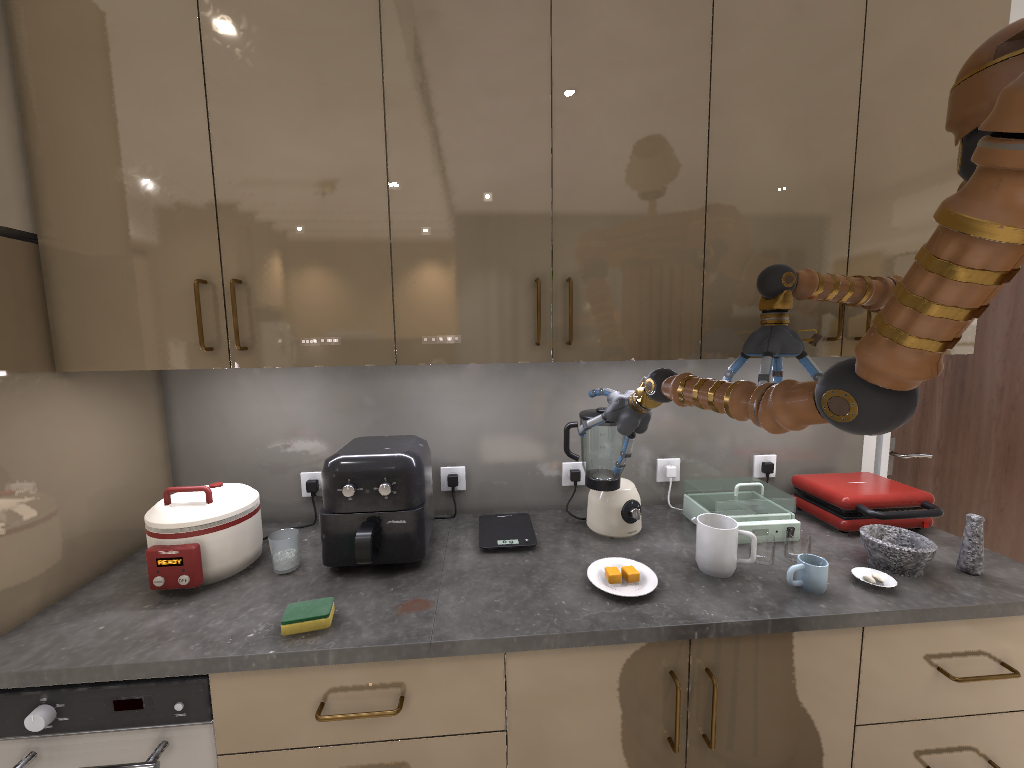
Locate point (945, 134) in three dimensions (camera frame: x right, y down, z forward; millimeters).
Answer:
(1142, -657, 1089)

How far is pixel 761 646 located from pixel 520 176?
47.77 inches

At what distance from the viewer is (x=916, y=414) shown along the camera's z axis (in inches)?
63.17

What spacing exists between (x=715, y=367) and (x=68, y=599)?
192.1 cm

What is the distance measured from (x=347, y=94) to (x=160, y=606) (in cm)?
126.9

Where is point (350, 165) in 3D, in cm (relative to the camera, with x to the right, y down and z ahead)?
(-38.5, -52.2, 98.6)

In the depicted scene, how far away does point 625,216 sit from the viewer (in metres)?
1.048

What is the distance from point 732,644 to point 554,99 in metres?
1.319

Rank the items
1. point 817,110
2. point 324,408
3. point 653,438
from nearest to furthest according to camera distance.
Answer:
point 817,110
point 324,408
point 653,438

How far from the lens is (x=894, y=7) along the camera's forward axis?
1.043 metres

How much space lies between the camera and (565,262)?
3.443 ft

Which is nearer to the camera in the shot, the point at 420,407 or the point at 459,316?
the point at 459,316

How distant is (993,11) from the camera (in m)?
1.063

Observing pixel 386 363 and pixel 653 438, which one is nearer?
pixel 386 363

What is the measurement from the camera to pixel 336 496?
104.7 centimetres

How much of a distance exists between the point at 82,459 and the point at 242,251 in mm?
679

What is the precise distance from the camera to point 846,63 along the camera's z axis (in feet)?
3.441

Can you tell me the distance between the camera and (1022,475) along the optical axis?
1.670m

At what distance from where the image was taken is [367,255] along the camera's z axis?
1.011 m

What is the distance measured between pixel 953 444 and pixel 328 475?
2.285 m

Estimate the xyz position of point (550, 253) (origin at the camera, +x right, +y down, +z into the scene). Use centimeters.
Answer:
(9.7, -33.0, 104.4)

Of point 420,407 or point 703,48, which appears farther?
point 420,407

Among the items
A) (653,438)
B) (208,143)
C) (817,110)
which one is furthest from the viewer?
(653,438)
